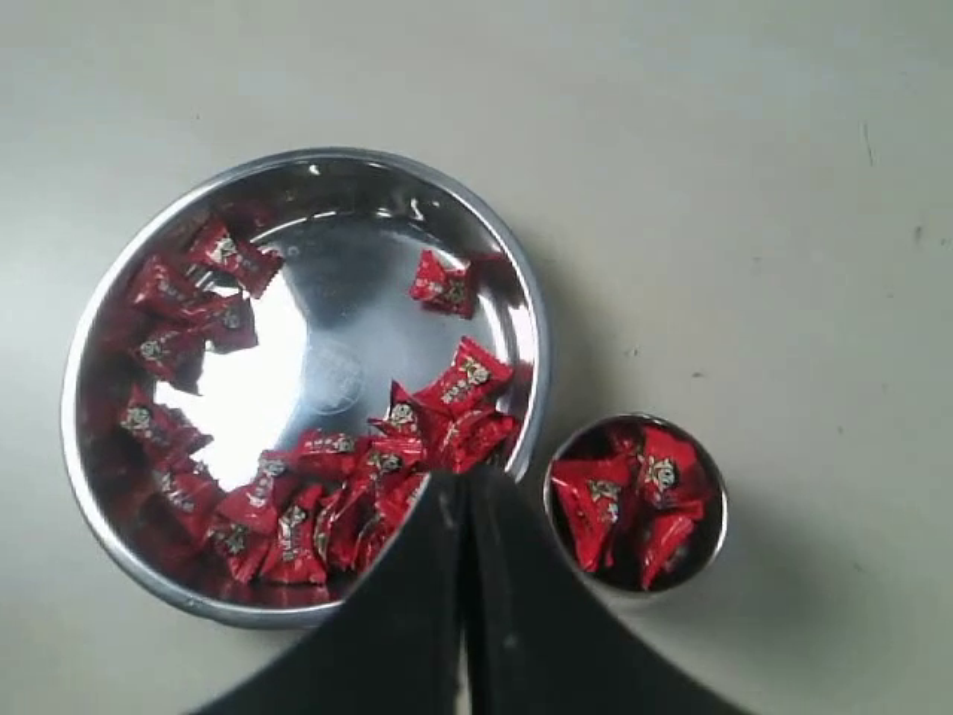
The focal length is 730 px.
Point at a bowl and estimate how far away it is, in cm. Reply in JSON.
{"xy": [587, 443], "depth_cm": 28.6}
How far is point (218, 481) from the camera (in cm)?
36.1
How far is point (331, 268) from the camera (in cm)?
40.0
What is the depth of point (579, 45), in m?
0.441
